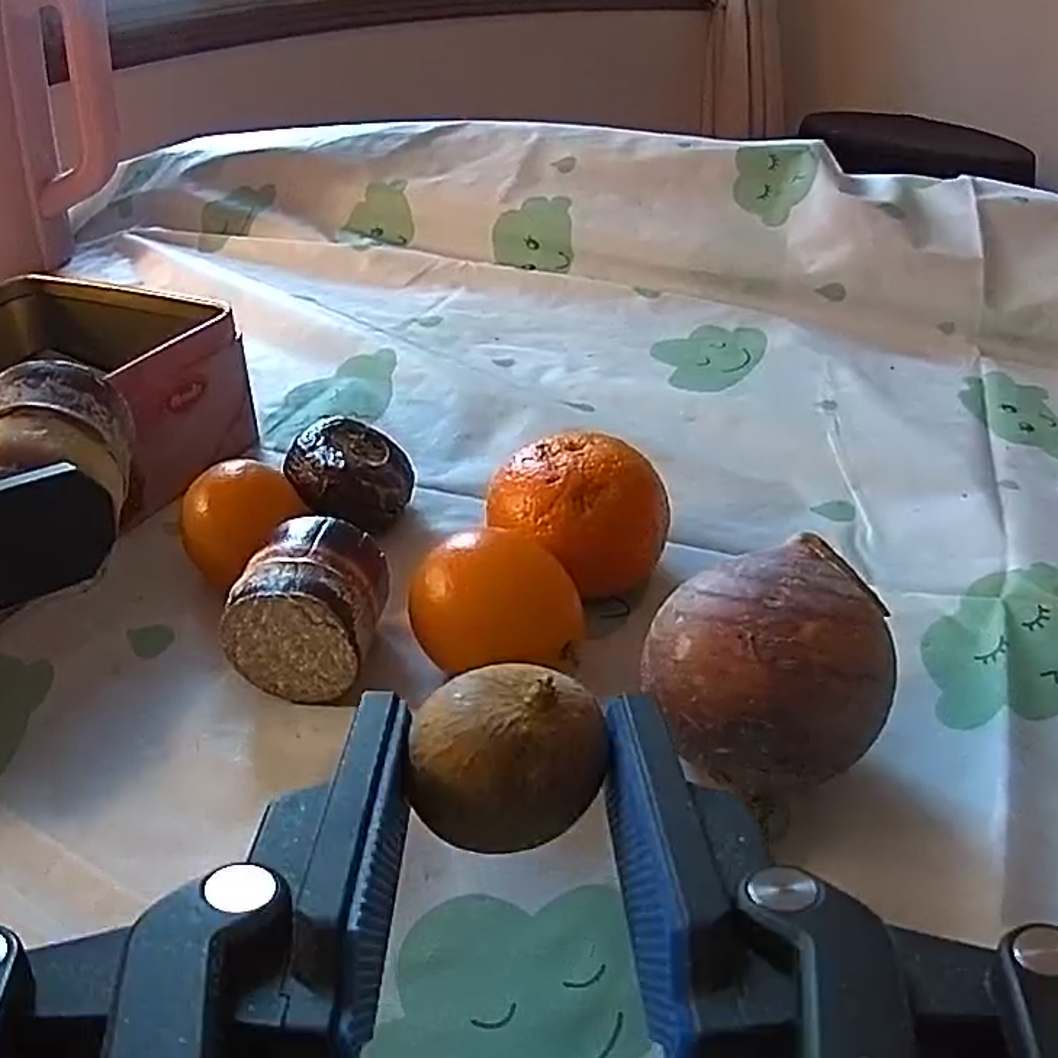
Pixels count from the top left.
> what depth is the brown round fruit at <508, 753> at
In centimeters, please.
roughly 10.4 cm
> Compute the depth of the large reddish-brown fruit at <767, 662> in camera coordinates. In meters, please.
roughly 0.146 m
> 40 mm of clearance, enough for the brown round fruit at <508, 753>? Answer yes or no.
yes
